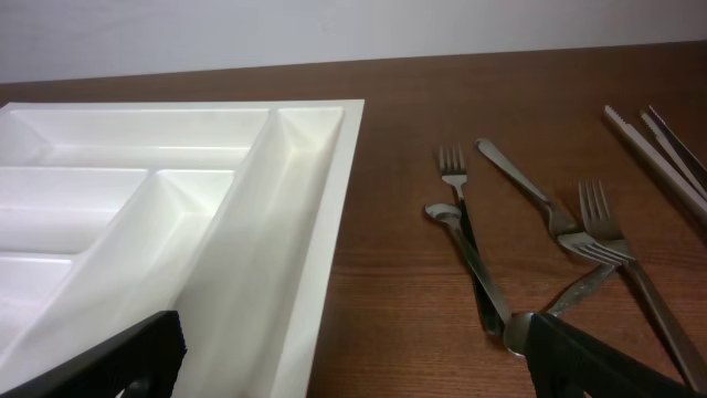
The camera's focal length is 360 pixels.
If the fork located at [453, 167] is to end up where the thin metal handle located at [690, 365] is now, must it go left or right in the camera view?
right
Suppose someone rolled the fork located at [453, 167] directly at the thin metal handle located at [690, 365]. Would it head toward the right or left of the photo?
right
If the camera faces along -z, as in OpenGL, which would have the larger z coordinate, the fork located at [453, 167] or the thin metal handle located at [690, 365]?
the thin metal handle
